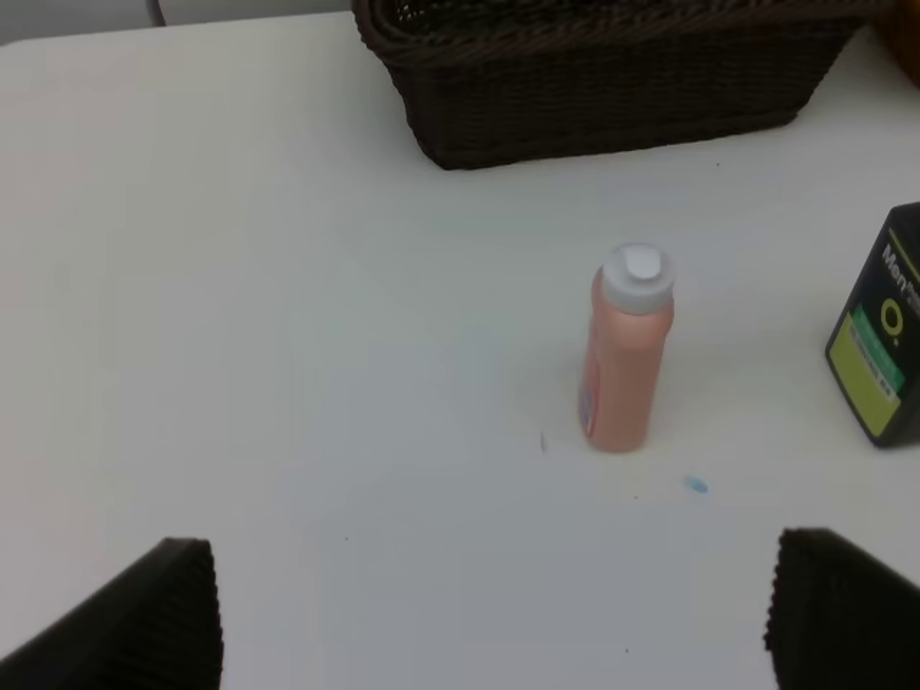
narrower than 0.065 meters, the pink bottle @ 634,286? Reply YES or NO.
YES
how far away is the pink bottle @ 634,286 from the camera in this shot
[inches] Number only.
13.4
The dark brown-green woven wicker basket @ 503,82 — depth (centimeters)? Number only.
50.4
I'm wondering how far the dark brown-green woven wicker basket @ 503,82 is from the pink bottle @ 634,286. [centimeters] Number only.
21.3
